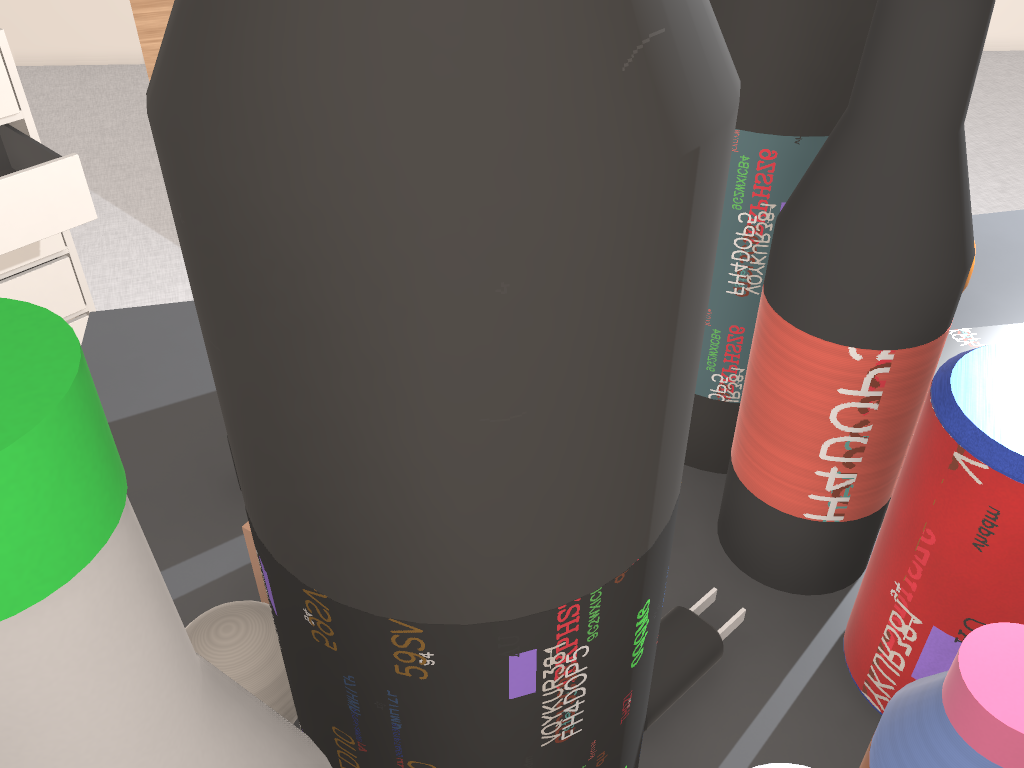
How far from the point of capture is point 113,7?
330.4 cm

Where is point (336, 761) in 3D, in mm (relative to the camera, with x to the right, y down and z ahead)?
(-38, 81, 200)

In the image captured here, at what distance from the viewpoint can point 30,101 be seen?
3147 millimetres

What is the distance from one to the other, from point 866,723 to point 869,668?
0.065ft

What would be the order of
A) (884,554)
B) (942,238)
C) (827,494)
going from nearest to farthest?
(942,238), (884,554), (827,494)

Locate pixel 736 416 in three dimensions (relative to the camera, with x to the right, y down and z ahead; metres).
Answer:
(0.093, 0.013, 0.388)

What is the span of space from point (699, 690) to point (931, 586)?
0.295 ft

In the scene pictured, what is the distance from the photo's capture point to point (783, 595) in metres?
0.356

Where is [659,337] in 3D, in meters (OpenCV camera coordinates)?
(0.021, -0.007, 0.136)

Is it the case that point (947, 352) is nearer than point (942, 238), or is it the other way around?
point (942, 238)

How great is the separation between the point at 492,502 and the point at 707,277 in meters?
0.048

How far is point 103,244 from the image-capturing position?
238.7cm

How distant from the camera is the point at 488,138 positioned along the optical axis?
10.7 centimetres

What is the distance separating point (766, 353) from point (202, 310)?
215mm

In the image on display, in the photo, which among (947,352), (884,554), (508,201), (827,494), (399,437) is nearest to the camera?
(508,201)

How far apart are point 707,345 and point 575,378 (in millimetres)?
253

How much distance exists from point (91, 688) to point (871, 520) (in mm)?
298

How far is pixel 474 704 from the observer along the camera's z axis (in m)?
0.170

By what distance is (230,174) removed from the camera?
114 millimetres

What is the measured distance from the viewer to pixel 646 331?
0.435 ft

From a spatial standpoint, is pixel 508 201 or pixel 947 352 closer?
pixel 508 201

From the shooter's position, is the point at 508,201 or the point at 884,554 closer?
the point at 508,201

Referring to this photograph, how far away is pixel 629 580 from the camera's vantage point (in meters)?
0.168
